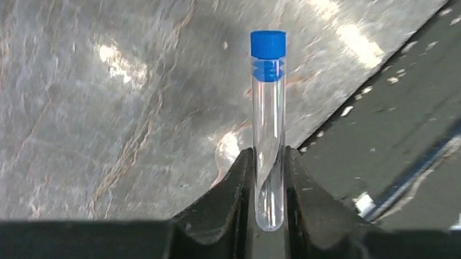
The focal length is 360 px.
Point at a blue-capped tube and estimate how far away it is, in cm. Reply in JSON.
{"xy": [267, 43], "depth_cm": 12.1}
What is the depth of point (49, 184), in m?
0.167
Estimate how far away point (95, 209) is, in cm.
17.6
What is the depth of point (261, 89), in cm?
13.3
